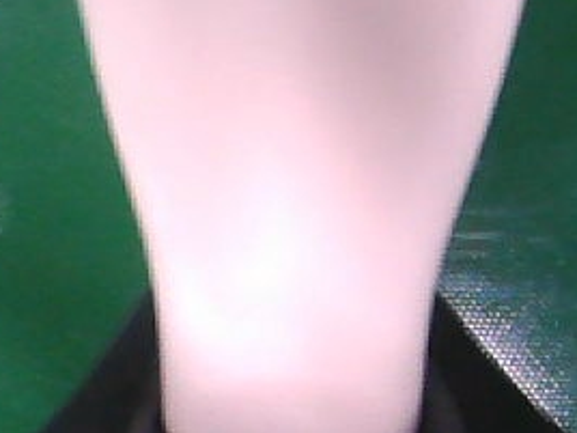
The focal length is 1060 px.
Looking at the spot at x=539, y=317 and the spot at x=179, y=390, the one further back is the spot at x=539, y=317.
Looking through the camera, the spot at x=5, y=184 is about 17 cm away.
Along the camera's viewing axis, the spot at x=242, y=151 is 9 cm out.
